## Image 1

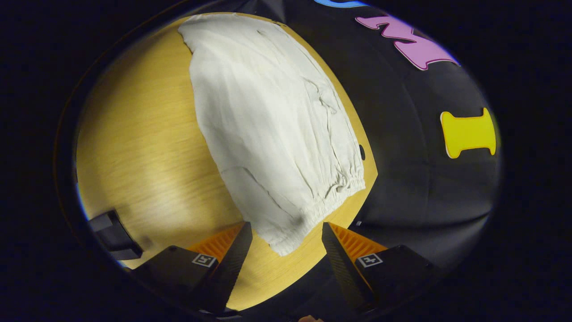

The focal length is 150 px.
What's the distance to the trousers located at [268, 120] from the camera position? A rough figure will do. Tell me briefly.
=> It's 183 millimetres away.
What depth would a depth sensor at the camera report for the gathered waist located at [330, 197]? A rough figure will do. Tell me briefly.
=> I'd estimate 236 millimetres.
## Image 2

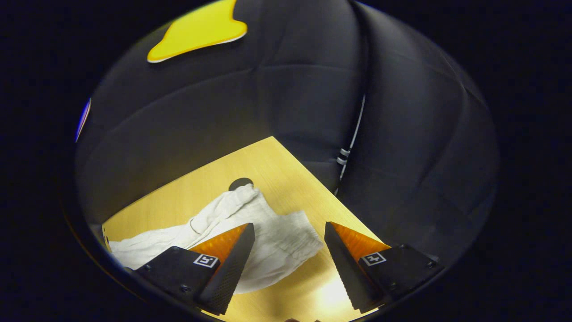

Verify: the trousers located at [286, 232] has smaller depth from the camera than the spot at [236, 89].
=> yes
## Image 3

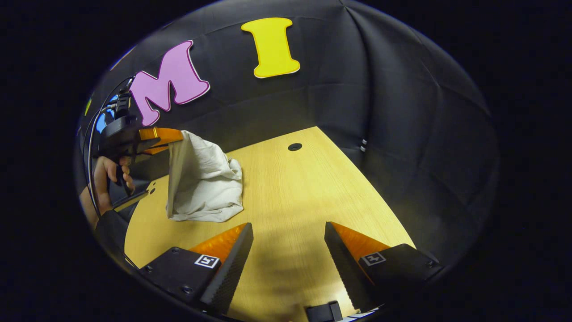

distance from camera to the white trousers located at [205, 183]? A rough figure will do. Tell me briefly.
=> About 382 millimetres.
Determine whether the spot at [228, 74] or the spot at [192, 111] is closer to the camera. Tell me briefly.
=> The spot at [228, 74], I think.
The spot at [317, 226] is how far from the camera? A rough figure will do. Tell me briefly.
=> Its depth is about 268 millimetres.
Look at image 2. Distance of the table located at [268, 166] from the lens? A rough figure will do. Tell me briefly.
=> That's 320 millimetres.
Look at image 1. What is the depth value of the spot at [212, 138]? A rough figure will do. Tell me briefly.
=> It's about 137 millimetres away.
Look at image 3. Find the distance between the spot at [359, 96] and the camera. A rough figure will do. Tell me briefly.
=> 485 millimetres.
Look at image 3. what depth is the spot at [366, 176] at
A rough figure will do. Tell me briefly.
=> Roughly 630 millimetres.
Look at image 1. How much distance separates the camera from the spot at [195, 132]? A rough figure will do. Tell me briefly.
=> 129 millimetres.
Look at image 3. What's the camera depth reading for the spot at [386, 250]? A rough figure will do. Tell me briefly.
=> The spot at [386, 250] sits about 64 millimetres away.
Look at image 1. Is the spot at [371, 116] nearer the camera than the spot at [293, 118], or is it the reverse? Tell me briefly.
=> That's the spot at [293, 118].
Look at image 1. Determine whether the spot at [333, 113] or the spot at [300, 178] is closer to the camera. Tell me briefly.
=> The spot at [300, 178] is closest.
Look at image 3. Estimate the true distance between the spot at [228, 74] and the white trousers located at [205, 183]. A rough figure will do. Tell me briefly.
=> Close to 411 millimetres.
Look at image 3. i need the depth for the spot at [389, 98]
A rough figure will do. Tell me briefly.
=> That's 374 millimetres.
